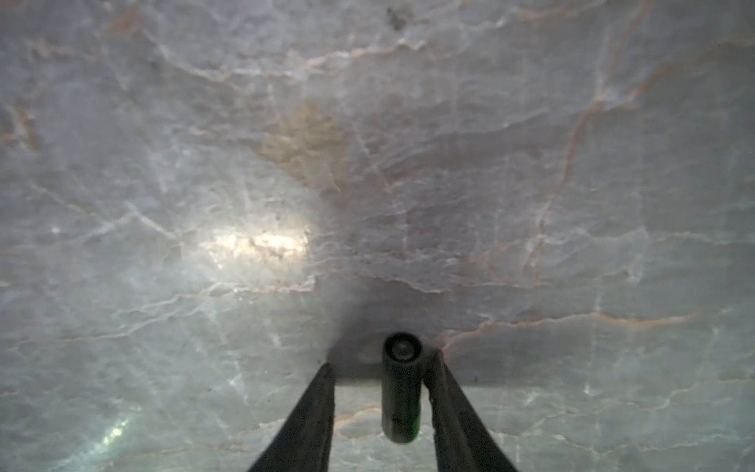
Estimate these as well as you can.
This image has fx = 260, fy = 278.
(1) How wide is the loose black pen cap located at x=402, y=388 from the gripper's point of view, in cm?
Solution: 1.4 centimeters.
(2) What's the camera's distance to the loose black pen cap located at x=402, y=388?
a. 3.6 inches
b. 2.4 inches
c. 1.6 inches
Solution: a.
